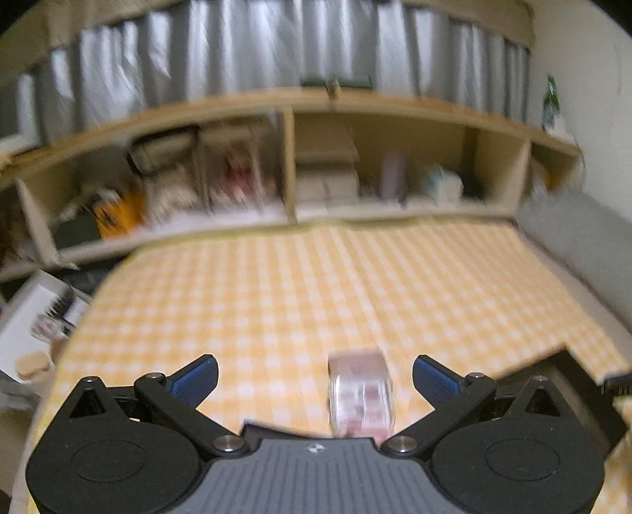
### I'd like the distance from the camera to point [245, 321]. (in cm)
42.0 centimetres

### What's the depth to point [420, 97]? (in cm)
77.7 centimetres

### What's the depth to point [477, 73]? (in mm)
727 millimetres

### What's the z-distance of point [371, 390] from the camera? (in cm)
32.4 centimetres

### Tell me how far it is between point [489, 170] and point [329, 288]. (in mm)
753 millimetres

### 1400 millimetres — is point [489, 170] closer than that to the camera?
yes

